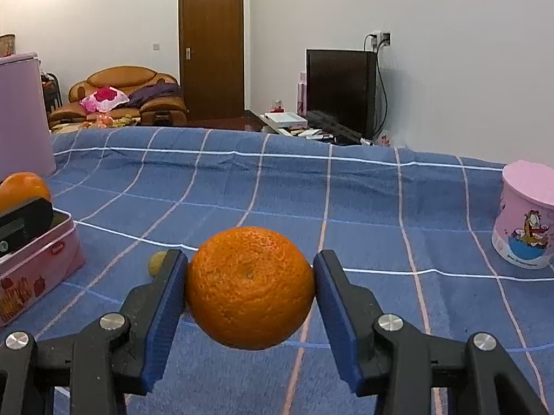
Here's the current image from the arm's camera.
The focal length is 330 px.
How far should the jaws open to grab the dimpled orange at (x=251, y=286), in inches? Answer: About 1.7 inches, judging by the image.
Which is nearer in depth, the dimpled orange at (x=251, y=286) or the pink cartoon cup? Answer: It looks like the dimpled orange is nearer.
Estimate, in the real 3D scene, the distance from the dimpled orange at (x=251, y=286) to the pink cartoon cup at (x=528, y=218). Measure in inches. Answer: 11.6 inches
